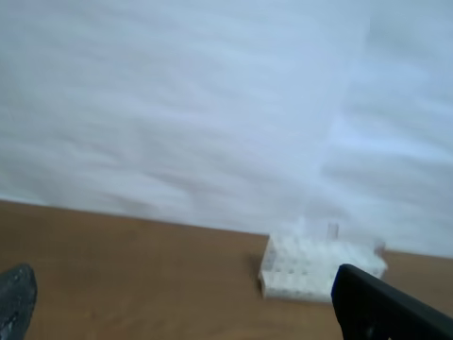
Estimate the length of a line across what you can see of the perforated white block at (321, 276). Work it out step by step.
Actual span ≈ 10.2 cm
Edges: (320, 300), (325, 240)
Apparent span = √((325 − 320)² + (300 − 240)²) = 60 px
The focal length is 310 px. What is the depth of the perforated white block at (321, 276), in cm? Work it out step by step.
Distance = focal length × actual span / apparent span = 310 × 10.2 / 60 = 52.7 cm
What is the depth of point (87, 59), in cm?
54.5
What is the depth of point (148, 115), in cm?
58.2
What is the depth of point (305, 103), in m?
0.568
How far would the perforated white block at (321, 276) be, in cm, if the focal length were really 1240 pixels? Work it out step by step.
Distance = focal length × actual span / apparent span = 1240 × 10.2 / 60 = 210.8 cm
